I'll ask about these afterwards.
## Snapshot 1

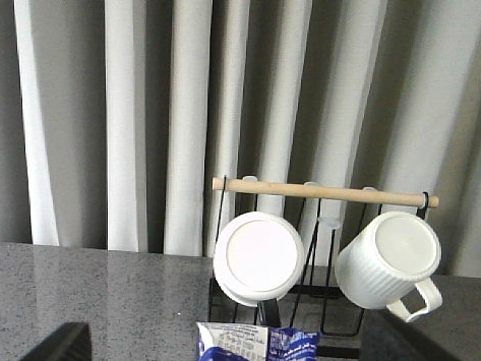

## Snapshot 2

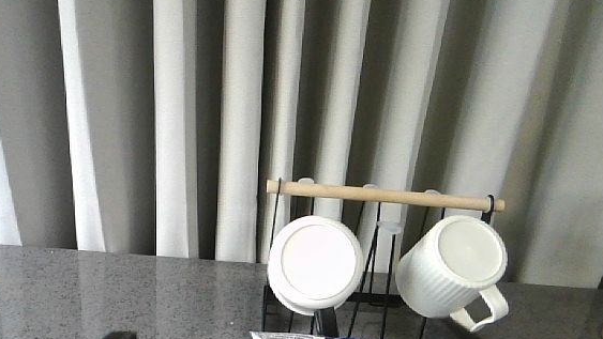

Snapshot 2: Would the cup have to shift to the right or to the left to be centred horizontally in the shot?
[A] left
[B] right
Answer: [A]
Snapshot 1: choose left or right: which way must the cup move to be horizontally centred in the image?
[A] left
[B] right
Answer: [A]
